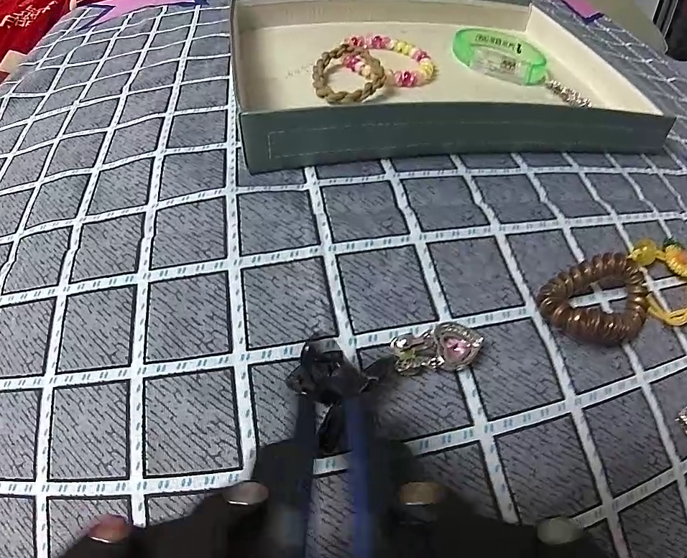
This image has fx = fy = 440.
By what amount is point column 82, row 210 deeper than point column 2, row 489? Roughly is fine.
0.08 m, approximately.
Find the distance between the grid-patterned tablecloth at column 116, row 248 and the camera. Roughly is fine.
Roughly 0.18 m from the viewpoint.
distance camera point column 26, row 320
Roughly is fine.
Around 0.16 m.
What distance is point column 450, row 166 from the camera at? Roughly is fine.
I'd estimate 0.22 m.
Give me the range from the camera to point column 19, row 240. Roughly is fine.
0.18 m, roughly.
